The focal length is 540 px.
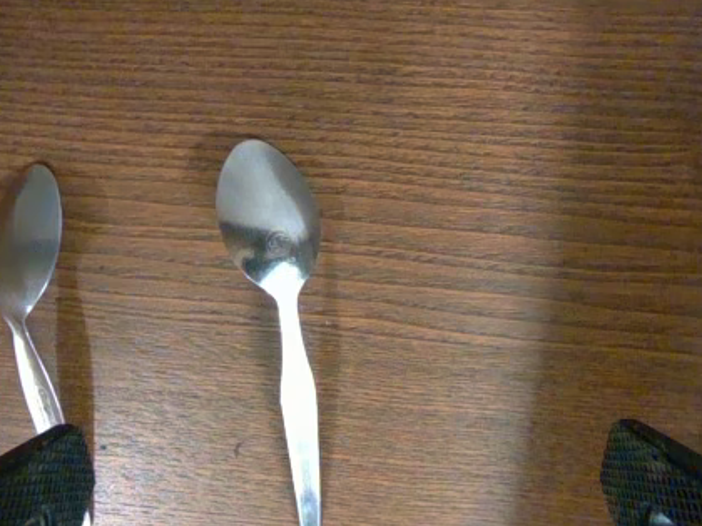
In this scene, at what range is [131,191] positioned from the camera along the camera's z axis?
6.30 inches

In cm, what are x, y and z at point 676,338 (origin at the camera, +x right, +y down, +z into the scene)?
(9.7, 2.2, 16.0)

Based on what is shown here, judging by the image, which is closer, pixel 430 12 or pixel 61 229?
pixel 430 12

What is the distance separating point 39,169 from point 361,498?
0.147 metres

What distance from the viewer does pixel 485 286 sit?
6.31 inches

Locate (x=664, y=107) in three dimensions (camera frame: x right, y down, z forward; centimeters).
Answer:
(8.3, -4.1, 14.2)

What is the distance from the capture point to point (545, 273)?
0.157 meters

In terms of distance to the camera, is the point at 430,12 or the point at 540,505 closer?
the point at 430,12

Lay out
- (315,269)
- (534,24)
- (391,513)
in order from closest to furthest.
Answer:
(534,24) < (315,269) < (391,513)

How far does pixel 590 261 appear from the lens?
156mm

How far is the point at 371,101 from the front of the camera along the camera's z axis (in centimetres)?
14.7

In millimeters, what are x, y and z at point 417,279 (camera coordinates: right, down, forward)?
(20, 5, 162)

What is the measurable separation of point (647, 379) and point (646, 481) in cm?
9.4

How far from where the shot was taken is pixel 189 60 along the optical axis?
149mm

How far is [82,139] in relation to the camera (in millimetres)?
157

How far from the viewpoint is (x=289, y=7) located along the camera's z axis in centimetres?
14.3

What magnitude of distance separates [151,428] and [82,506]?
0.094 meters

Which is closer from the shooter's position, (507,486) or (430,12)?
(430,12)

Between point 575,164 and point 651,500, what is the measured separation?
93 mm

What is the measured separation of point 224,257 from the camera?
0.164 metres

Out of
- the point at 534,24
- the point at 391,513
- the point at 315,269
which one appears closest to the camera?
the point at 534,24

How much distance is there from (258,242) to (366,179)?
0.036 m

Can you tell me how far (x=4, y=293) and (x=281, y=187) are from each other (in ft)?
0.284
